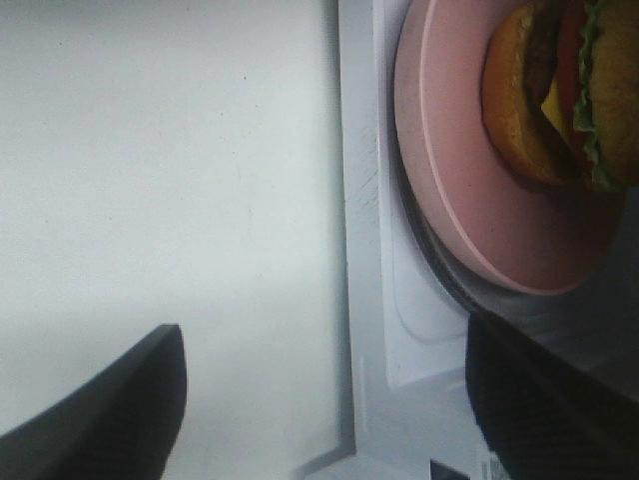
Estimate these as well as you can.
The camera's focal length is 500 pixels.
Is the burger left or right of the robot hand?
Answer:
right
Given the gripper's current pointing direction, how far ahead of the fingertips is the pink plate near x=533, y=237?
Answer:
approximately 170 millimeters
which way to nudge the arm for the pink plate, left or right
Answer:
right
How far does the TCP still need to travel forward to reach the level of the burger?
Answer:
approximately 154 millimeters
